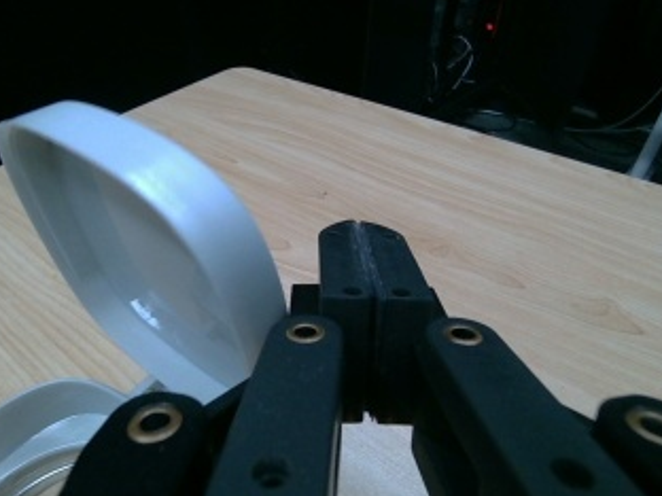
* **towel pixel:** not in this picture
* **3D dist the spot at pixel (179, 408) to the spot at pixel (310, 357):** 19 mm
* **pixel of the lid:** (134, 246)
